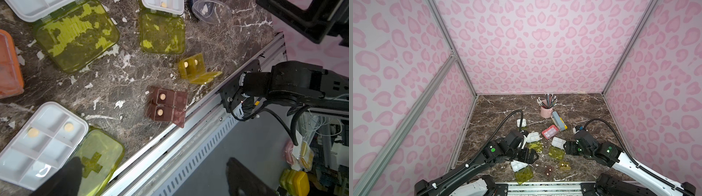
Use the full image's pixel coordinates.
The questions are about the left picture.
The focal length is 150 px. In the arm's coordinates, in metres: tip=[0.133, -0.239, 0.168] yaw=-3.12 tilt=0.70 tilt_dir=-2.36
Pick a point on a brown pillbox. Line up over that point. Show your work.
Brown pillbox: pixel (166, 104)
Where the gripper would land: (100, 115)
Error right in the image ≈ 0.111 m
Error up in the image ≈ 0.009 m
Image right, in the arm's axes = (cos(yaw), sin(yaw)) = (cos(-3.12), sin(-3.12)) = (-1.000, -0.022)
Image up, in the arm's axes = (-sin(yaw), cos(yaw)) = (0.022, -1.000)
Move = error right × image right + error up × image up = 0.111 × (-1.000, -0.022) + 0.009 × (0.022, -1.000) = (-0.111, -0.011) m
New position = tip + move = (0.133, -0.239) + (-0.111, -0.011) = (0.022, -0.250) m
Distance to move = √((-0.111)² + (-0.011)²) = 0.112 m
Already lined up (within 0.02 m)? 0.112 ≥ 0.02, so no
